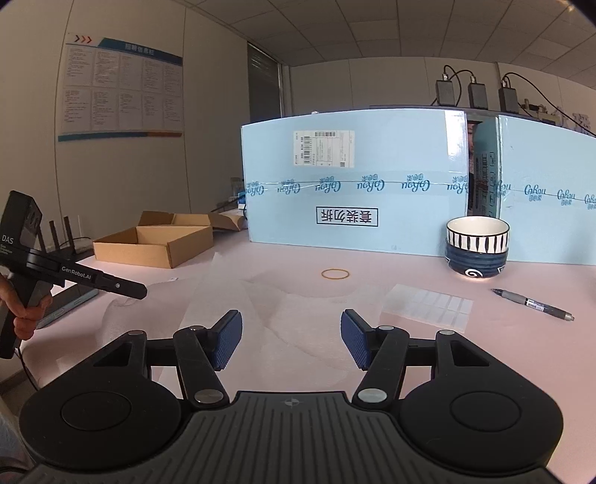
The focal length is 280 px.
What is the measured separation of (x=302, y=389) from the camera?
21.0 centimetres

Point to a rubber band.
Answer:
(335, 274)

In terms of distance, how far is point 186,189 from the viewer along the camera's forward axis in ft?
7.46

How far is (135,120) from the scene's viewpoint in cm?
165.8

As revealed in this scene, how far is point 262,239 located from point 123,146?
1.62 m

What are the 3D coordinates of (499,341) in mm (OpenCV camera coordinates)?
(224, 99, 222)

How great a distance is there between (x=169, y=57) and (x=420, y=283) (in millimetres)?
2527

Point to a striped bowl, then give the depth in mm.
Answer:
[478, 246], 342 mm

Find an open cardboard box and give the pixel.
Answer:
[157, 242]

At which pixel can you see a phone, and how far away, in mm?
(69, 302), 337 mm

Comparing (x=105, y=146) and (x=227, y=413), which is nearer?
(x=227, y=413)

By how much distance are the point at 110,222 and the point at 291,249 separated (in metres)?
1.59

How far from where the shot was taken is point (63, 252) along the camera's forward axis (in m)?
1.05

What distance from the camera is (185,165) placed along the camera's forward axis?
7.318 feet

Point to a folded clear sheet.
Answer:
(428, 307)

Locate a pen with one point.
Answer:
(533, 304)

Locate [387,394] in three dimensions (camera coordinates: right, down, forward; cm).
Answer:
(2.3, 3.4, 5.7)

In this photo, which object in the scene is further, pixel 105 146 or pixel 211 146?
pixel 211 146

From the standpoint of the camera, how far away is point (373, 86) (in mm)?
3596

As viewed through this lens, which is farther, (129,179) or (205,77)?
(205,77)

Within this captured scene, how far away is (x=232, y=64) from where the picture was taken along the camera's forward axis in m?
2.62

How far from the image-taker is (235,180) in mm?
2899

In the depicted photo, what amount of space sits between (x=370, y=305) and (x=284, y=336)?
12.2 centimetres
